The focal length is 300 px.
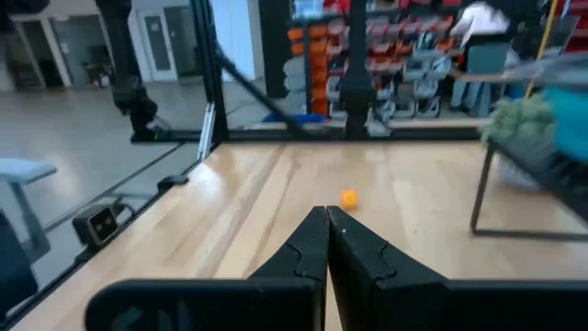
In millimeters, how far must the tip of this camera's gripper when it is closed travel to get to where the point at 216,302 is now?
77

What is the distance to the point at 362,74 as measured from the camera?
2.292 feet

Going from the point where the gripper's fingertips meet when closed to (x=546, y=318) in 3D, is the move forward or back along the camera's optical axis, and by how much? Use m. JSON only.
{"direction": "back", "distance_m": 0.074}

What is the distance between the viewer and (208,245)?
41.5 centimetres

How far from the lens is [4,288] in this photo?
0.798 meters

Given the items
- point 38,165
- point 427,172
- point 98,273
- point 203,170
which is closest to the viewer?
point 98,273

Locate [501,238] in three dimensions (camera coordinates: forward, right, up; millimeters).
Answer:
(387, 270, -92)

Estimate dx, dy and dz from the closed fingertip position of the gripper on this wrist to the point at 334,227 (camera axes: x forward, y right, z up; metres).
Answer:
(-0.023, 0.001, 0.001)

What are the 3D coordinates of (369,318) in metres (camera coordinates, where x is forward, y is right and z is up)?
(0.061, 0.015, -0.031)

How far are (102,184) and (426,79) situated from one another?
2.771m

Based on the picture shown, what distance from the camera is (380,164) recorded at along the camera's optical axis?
627mm

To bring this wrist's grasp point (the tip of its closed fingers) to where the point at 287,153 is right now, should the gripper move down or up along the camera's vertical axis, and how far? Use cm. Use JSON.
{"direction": "up", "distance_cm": 5.6}

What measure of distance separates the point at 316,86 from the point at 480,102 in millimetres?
1433

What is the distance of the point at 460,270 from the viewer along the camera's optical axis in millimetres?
341

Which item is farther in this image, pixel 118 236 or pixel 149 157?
pixel 149 157

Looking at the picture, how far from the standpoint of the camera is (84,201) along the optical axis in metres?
2.274

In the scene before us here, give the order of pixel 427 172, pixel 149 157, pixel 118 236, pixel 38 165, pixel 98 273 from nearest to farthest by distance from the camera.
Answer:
pixel 98 273 < pixel 118 236 < pixel 427 172 < pixel 38 165 < pixel 149 157

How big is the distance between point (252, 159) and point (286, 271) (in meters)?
0.645

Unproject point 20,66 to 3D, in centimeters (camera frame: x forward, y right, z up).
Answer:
(466.2, -434.0, 161.0)

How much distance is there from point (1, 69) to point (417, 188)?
21.571 feet

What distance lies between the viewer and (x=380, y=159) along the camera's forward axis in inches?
25.50

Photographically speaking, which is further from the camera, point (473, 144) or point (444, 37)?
point (444, 37)

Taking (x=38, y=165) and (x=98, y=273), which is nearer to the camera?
(x=98, y=273)

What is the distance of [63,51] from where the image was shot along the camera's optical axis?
4.692m

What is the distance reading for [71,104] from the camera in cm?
494.0

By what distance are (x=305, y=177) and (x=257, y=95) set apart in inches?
11.27

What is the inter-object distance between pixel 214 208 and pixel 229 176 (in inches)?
4.87
